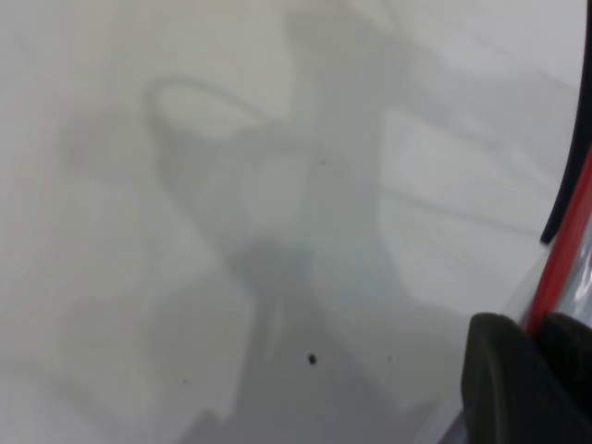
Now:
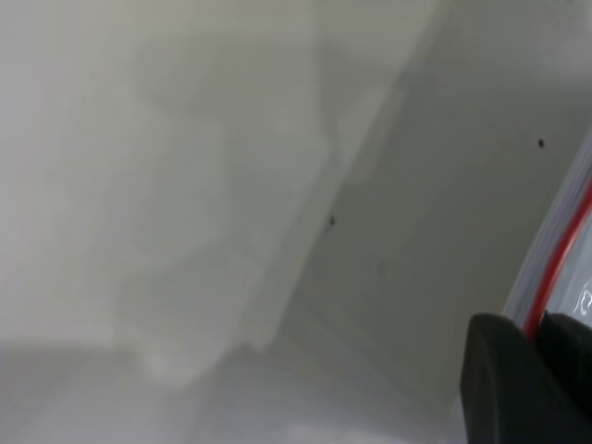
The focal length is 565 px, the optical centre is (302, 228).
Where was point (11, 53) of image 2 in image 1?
out of view
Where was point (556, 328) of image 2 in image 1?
on the gripper
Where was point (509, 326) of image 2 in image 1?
on the gripper
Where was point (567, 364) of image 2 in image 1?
on the gripper
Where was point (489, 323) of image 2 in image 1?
on the gripper
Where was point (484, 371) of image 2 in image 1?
on the gripper
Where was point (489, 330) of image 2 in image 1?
on the gripper
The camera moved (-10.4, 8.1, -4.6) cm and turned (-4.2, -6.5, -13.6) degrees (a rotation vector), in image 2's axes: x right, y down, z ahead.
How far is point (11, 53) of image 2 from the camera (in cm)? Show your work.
Match in image 1: out of view, so can't triangulate
Estimated depth ~ 16.7 cm
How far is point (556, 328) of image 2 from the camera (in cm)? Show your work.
Match in image 1: it moves with the camera, so can't triangulate
Estimated depth ~ 11.7 cm
